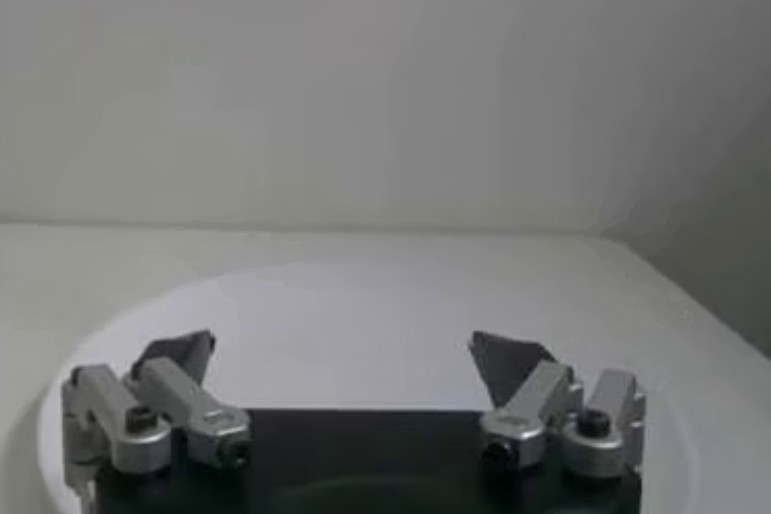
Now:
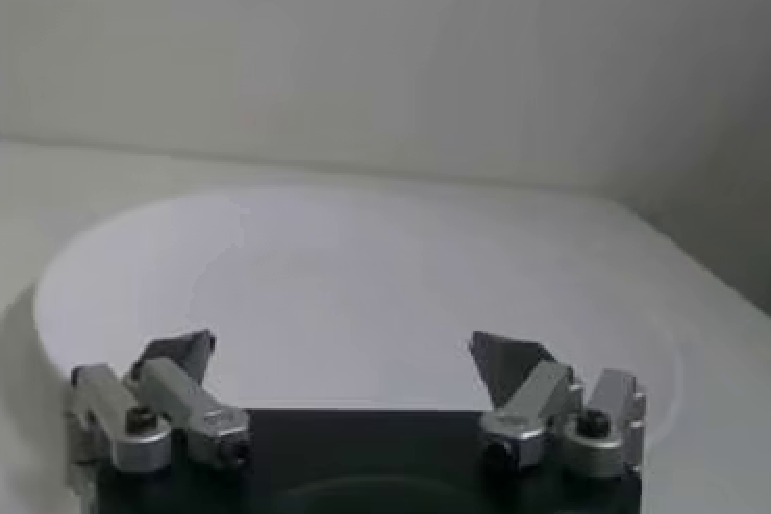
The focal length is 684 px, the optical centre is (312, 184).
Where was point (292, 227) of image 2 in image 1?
[293, 314]
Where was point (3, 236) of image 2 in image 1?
[5, 340]
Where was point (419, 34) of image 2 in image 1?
[411, 97]
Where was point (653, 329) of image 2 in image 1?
[660, 415]
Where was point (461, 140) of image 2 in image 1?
[460, 198]
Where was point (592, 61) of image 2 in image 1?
[585, 112]
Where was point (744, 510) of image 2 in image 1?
out of view
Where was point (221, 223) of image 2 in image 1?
[222, 316]
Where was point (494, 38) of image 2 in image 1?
[486, 96]
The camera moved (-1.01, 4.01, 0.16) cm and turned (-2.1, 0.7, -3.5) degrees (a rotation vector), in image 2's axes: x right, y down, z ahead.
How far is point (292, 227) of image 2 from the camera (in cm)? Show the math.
Same point in image 1: (293, 314)
Lens distortion: small
Without the rotation = (293, 314) rotated by (2.1, -0.7, 3.5) degrees = (278, 287)
Shift in y = 287 - 227 = 60 px
Pixels from centre = 287 - 184 = 103 px
Depth = (focal length * move down - pixels from centre * move ahead) / shift = (684 * 4.01 - 103 * 0.16) / 60 = (2742.84 - 16.48) / 60 = 2726.36 / 60 = 45.4 cm
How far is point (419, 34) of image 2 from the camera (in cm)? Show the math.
Same point in image 1: (411, 97)
Lens distortion: small
Without the rotation = (411, 97) rotated by (2.1, -0.7, 3.5) degrees = (409, 78)
Shift in y = 78 - 34 = 44 px
Pixels from centre = 78 - 184 = -106 px
Depth = (focal length * move down - pixels from centre * move ahead) / shift = (684 * 4.01 - (-106) * 0.16) / 44 = (2742.84 - (-16.96)) / 44 = 2759.8 / 44 = 62.7 cm
